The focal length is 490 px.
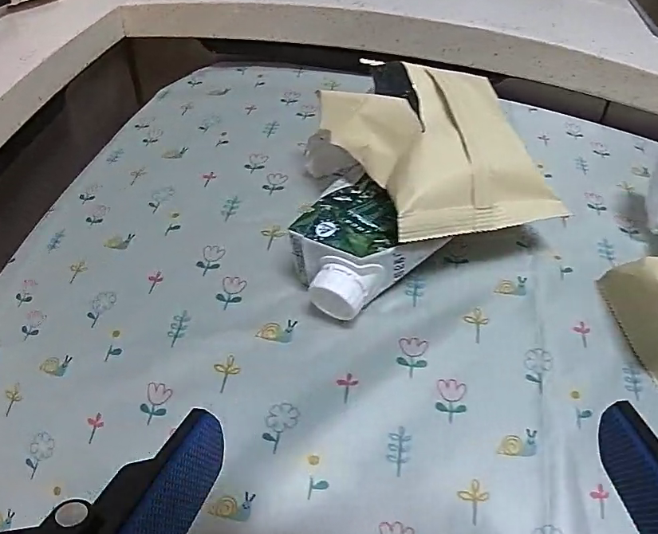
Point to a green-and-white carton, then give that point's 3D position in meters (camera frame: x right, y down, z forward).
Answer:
(353, 245), at (0.012, -0.010, 0.241)

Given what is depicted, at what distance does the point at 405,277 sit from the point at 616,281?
4.92 inches

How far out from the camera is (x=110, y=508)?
77mm

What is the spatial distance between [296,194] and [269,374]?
0.14m

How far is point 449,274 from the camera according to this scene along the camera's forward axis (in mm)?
281

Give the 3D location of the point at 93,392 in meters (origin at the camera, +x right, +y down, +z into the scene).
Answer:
(-0.130, 0.066, 0.240)

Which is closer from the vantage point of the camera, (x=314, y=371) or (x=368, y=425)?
(x=368, y=425)

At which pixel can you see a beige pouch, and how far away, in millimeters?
(446, 157), 247 millimeters

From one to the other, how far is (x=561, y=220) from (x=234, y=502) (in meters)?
0.27

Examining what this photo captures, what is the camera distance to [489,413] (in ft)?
0.73

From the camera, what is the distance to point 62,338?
0.861ft

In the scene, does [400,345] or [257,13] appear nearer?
[400,345]

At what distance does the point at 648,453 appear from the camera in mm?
79

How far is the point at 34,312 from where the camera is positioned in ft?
0.90

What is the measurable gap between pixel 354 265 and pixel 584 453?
0.484ft

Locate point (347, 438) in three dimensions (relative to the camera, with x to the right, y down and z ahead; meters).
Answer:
(0.007, 0.080, 0.220)

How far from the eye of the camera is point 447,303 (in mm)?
268

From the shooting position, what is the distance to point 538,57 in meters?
0.37

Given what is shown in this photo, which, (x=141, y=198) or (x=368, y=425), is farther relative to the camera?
(x=141, y=198)
